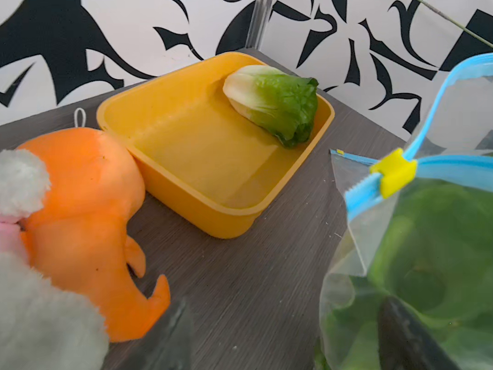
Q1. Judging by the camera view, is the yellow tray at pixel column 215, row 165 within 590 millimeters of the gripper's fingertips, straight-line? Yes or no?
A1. yes

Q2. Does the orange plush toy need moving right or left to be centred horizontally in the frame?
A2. right

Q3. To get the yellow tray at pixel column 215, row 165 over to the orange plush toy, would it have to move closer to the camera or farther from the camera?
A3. closer

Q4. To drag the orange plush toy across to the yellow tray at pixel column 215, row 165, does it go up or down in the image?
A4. up

